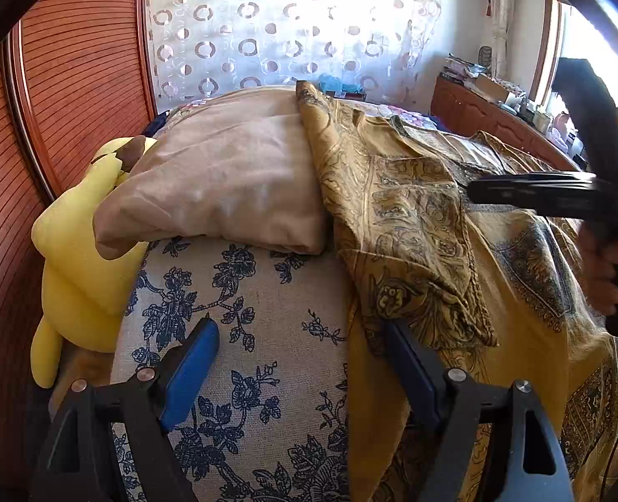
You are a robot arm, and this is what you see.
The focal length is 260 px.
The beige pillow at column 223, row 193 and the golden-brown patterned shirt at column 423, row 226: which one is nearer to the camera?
the beige pillow
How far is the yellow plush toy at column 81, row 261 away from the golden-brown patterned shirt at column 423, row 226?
33.5 centimeters
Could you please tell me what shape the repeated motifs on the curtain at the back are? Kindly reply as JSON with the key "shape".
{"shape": "circle"}
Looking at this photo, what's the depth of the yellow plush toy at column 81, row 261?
20.4 centimeters
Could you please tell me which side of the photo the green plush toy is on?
Left, but the plush toy is yellow.
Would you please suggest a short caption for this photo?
Gripper over a bed with patterned fabric
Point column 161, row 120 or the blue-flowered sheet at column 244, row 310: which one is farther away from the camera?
point column 161, row 120
